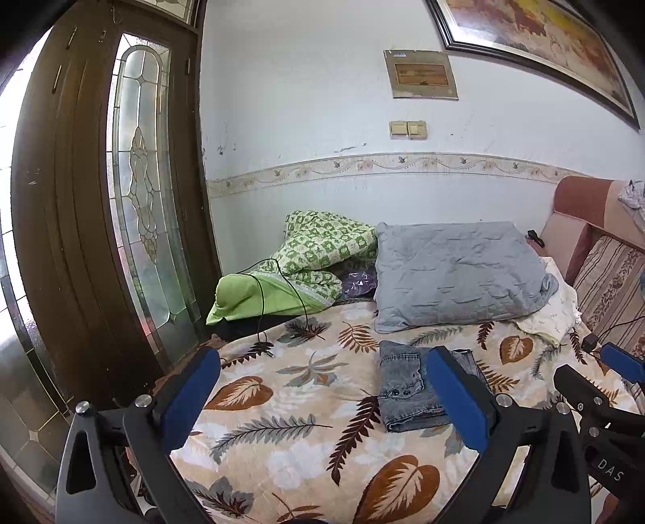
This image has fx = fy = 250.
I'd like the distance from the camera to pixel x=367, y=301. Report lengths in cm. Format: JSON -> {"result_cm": 89.8}
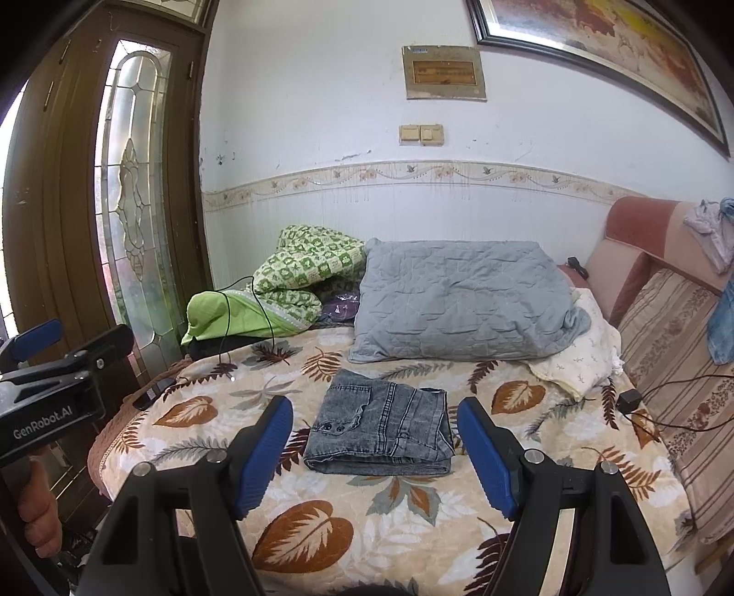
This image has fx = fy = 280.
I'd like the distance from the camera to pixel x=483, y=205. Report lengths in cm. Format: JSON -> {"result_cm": 98.6}
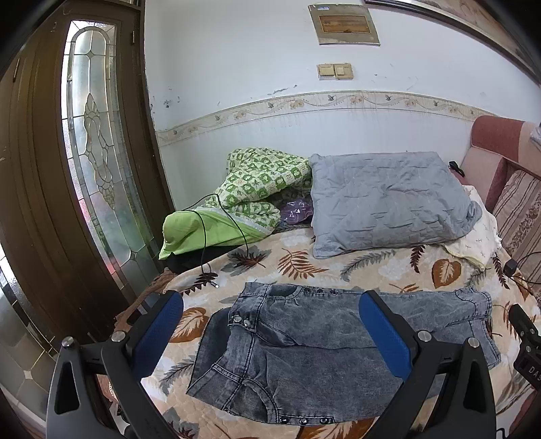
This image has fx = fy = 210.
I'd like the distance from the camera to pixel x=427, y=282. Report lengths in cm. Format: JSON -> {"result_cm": 45.6}
